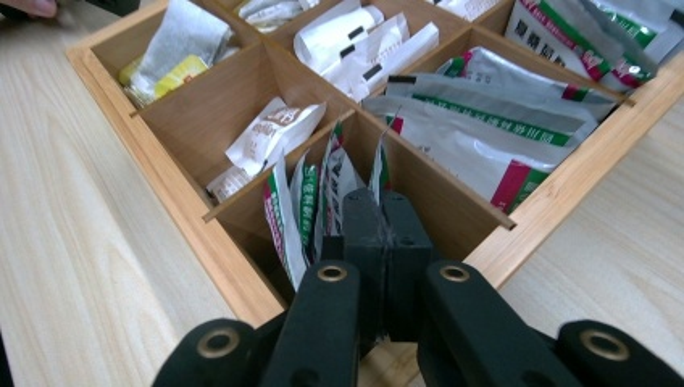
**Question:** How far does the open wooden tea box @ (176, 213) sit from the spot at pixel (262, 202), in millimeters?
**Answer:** 30

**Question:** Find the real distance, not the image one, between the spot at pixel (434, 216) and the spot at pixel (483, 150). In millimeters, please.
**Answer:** 31

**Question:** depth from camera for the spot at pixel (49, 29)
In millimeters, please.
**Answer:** 338

